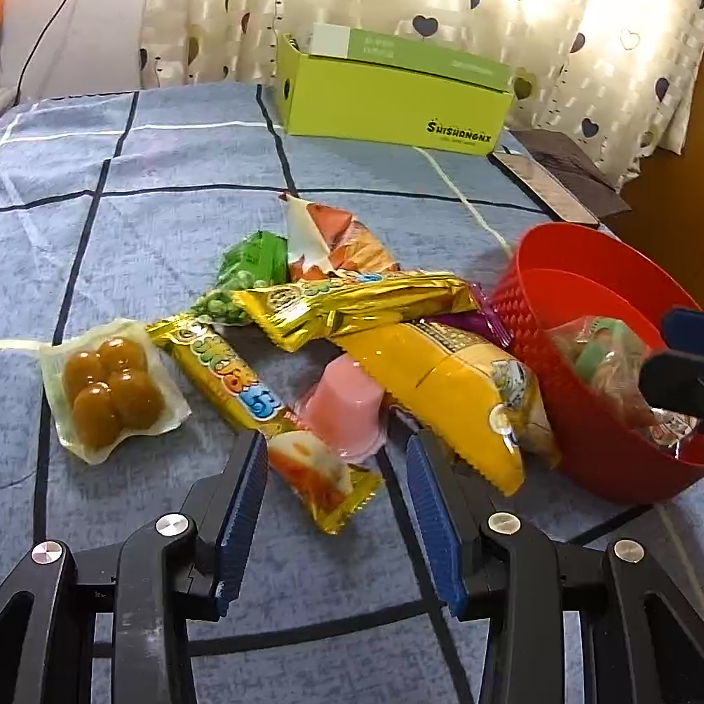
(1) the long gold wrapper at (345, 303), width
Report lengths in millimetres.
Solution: 26 mm
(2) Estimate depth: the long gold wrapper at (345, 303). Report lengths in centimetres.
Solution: 17.3 cm
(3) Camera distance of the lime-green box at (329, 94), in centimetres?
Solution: 40.5 cm
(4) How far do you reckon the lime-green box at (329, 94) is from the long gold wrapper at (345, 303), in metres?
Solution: 0.333 m
